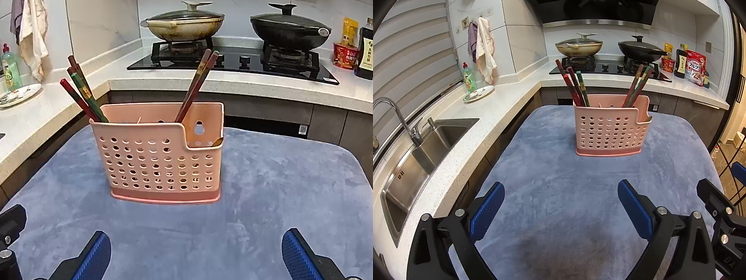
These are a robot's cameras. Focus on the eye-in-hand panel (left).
(1) How wide must the gripper open to fit around the pink perforated utensil holder at [161, 160]?
[A] 12.2 cm [B] 8.3 cm [C] 18.0 cm
Solution: C
